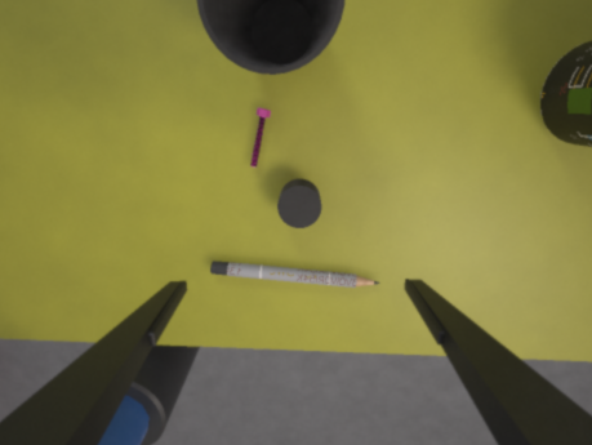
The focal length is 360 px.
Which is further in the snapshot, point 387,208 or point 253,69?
point 387,208

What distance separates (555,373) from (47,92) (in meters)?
1.804

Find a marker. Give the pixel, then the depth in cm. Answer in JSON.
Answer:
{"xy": [289, 274], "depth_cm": 30.9}

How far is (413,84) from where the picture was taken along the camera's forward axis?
270mm

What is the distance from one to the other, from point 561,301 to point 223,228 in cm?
30.4

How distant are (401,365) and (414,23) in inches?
55.65

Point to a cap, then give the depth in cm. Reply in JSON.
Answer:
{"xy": [299, 204], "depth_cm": 27.3}

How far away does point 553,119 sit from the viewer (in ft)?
0.849

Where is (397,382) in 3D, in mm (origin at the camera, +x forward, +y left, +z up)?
(1462, -407, -639)

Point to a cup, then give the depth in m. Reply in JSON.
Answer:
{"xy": [271, 13], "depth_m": 0.253}

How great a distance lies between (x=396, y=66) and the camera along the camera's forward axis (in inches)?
10.47

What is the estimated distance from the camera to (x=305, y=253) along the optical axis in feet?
1.033

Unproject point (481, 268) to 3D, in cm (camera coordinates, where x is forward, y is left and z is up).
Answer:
(31.6, -16.1, -4.0)

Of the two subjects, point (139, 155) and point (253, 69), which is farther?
point (139, 155)

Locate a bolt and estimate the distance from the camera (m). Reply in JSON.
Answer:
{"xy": [259, 134], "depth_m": 0.277}

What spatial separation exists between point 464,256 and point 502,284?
45 millimetres

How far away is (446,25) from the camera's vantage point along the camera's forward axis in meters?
0.257

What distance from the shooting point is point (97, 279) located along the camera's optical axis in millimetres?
327

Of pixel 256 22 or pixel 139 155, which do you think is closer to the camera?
pixel 256 22

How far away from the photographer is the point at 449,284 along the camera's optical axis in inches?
12.63

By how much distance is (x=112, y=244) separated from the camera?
1.037 ft
